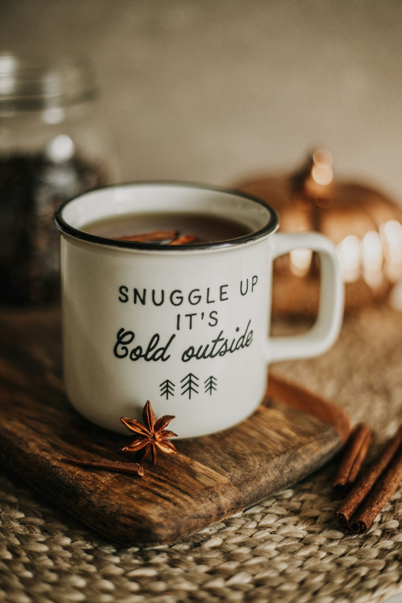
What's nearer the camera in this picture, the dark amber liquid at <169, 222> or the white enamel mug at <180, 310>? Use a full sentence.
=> The dark amber liquid at <169, 222> and the white enamel mug at <180, 310> differ in depth, and the closer of them is the white enamel mug.
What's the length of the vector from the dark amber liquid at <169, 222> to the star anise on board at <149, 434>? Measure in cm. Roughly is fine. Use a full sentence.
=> A straight line from the dark amber liquid at <169, 222> to the star anise on board at <149, 434> would be 10 centimeters long.
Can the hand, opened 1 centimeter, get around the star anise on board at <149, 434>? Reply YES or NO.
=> NO
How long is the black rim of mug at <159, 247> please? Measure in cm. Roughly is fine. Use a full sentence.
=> The actual length of the black rim of mug at <159, 247> is close to 8 centimeters.
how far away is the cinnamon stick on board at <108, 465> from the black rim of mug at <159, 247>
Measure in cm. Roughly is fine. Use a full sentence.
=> The straight-line distance between the black rim of mug at <159, 247> and the cinnamon stick on board at <108, 465> is 9 centimeters.
